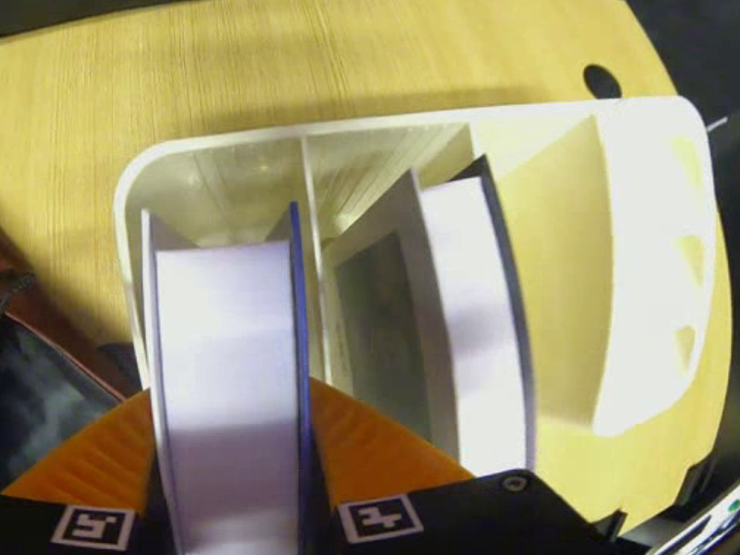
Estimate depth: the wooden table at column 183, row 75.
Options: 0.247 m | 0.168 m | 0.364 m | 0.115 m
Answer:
0.364 m
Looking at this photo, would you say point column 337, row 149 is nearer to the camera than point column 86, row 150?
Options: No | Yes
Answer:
Yes
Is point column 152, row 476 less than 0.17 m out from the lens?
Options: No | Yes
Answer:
Yes
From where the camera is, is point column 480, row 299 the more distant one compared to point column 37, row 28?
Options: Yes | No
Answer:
No
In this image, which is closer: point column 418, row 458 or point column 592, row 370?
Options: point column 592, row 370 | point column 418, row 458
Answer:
point column 418, row 458
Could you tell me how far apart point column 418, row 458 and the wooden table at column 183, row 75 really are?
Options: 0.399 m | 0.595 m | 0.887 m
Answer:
0.399 m
